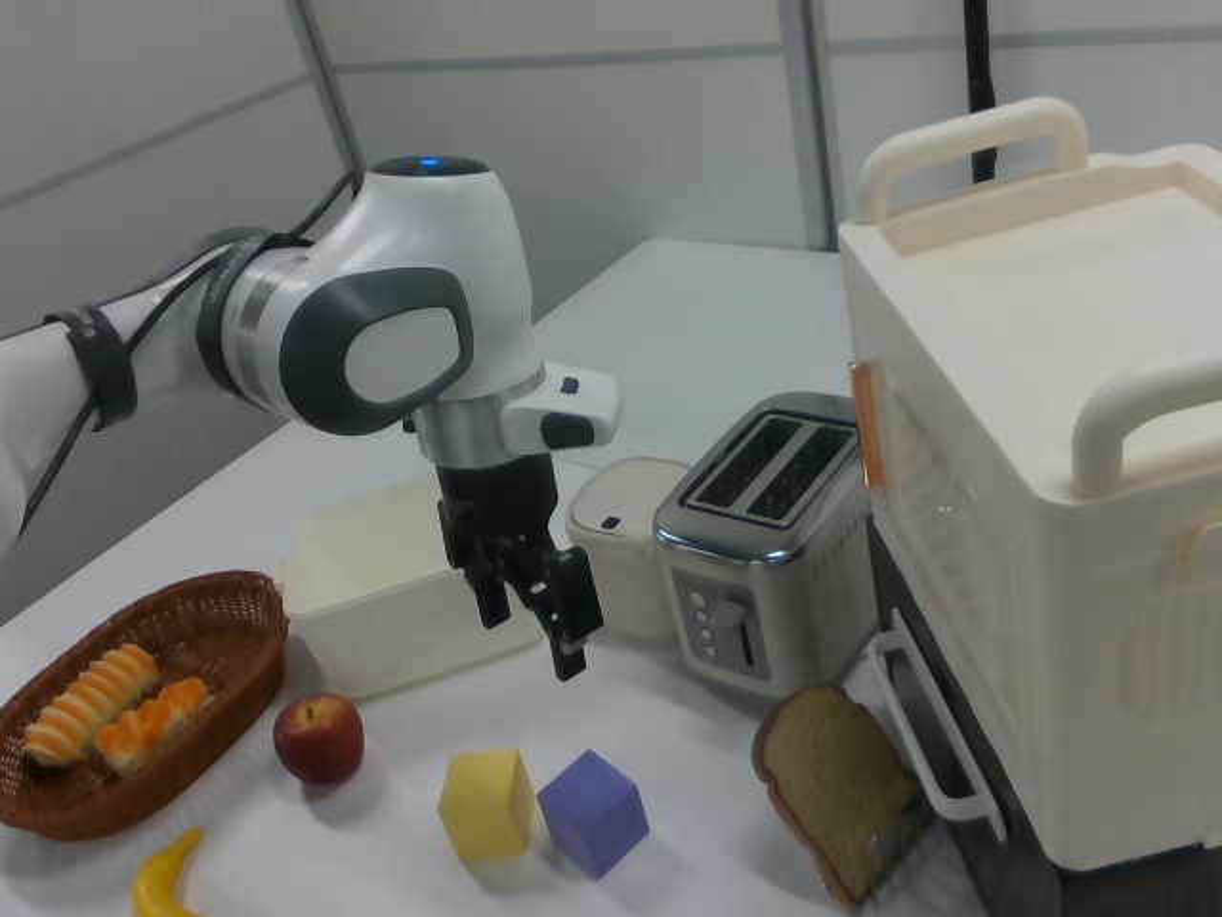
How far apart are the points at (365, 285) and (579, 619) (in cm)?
26.6
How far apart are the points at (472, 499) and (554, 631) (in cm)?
10.5
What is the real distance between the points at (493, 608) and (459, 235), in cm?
31.1
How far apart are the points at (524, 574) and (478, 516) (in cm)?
5.6
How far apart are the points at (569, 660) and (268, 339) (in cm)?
29.8
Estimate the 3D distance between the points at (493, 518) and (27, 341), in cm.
28.0
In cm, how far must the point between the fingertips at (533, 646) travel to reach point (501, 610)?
4.5
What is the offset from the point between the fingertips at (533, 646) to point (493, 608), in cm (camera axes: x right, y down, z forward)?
-3.1, -2.4, 2.4
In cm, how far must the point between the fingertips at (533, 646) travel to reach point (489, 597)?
5.0
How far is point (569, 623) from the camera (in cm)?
73.6
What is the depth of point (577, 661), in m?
0.774
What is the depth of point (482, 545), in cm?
77.8
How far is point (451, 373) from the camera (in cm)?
64.8
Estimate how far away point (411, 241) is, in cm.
62.6
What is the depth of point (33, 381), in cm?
59.1
